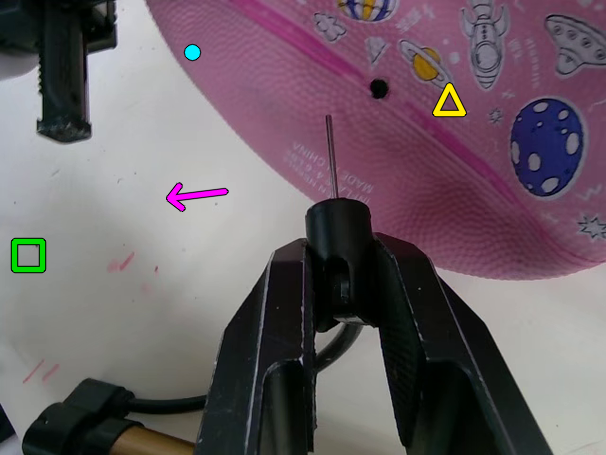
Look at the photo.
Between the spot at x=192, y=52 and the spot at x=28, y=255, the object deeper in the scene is the spot at x=28, y=255.
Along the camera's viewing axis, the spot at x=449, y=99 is 0.106 meters out.
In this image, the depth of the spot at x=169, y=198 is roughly 0.227 meters.
